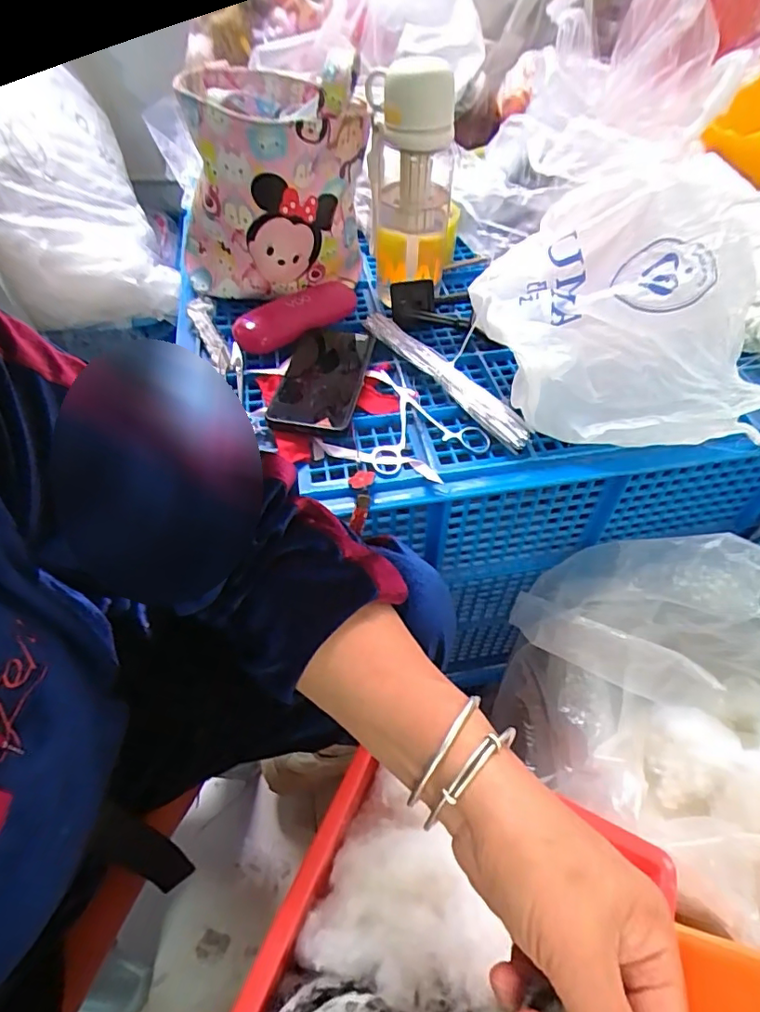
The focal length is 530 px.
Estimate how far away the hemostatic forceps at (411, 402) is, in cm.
53.4
